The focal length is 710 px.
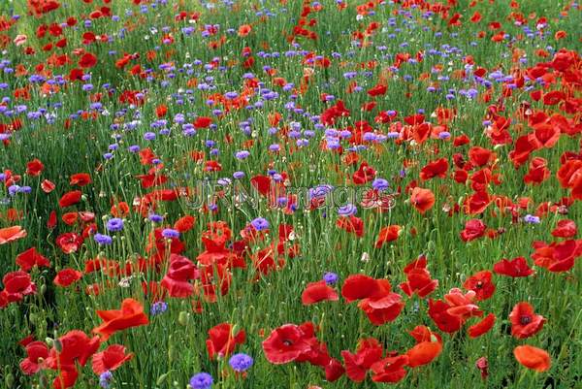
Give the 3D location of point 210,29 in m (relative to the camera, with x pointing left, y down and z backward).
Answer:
(0.62, -1.26, -5.45)

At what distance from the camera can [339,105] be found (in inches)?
137

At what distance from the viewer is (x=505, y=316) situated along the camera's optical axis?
2371mm

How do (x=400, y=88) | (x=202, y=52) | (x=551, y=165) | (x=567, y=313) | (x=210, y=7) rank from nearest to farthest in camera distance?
(x=567, y=313) → (x=551, y=165) → (x=400, y=88) → (x=202, y=52) → (x=210, y=7)

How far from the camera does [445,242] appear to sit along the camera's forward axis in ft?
8.89

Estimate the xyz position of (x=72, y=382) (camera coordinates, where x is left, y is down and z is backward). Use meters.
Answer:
(0.48, 0.42, -1.57)

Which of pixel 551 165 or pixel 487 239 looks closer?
pixel 487 239

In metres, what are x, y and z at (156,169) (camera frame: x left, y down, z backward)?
(0.52, -0.10, -2.76)

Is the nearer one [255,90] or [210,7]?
[255,90]

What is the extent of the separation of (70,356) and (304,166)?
1.73m

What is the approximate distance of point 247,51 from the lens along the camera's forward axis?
494 cm

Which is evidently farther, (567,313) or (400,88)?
(400,88)

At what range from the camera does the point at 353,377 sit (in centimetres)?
158

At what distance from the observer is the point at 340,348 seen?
2.07 m

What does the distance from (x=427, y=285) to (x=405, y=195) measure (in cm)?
125

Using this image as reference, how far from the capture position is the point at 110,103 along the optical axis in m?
4.12

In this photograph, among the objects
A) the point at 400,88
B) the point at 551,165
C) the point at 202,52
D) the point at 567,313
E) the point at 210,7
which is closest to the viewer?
the point at 567,313

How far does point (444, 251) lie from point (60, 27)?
381 cm

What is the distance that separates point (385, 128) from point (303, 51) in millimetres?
1306

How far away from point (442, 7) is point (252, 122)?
3396mm

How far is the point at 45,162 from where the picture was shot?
3.39 meters

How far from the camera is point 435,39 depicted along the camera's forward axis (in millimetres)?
5730

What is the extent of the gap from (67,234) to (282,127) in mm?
1564
